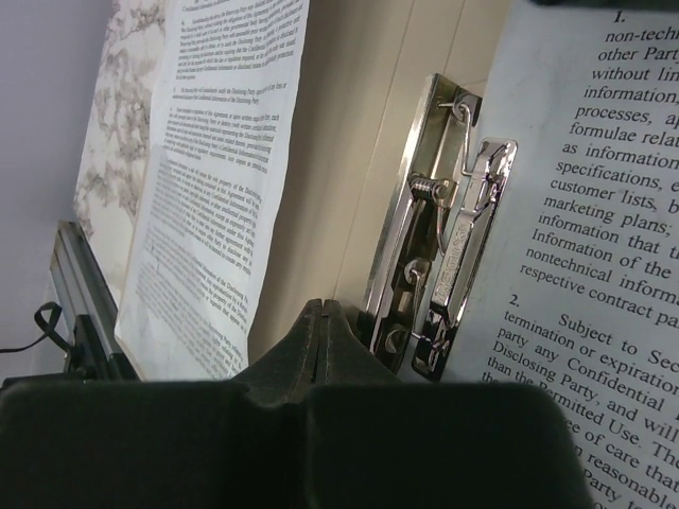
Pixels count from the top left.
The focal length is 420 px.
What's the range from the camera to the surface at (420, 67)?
approximately 134 millimeters
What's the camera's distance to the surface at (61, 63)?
approximately 458 millimeters
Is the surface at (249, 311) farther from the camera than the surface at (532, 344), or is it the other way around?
the surface at (249, 311)
